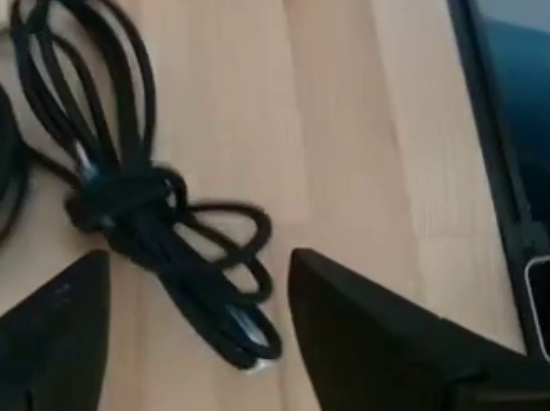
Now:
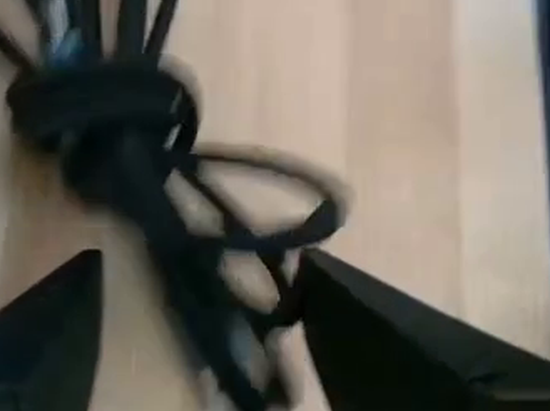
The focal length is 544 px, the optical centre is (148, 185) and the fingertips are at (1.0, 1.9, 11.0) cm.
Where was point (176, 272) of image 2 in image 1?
[178, 293]
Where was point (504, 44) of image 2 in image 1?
[427, 45]
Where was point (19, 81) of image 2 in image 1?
[70, 197]
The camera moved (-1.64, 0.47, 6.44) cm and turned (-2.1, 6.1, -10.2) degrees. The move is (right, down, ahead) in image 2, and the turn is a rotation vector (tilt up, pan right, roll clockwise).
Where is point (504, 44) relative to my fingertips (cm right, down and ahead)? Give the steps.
In image 1: (427, 45)
Lens distortion: small
Without the rotation = (427, 45) rotated by (2.1, -6.1, 10.2) degrees = (380, 76)
Parallax in x = 380 - 504 = -124 px
Pixels from centre = 380 - 148 = 232 px
Depth = (focal length · move right - pixels from centre · move ahead) / parallax = (544 · (-1.64) - 232 · 6.44) / (-124) = (-892.16 - 1494.08) / (-124) = -2386.24 / (-124) = 19.2 cm
Right of the camera ≈ 12.7 cm
Down from the camera ≈ -5.1 cm
Offset = (right, down, depth) - fingertips = (12.7, -5.1, 19.2) - (1.0, 1.9, 11.0) = (11.7, -7.0, 8.2) cm
Would the fingertips close on that exact spot? no
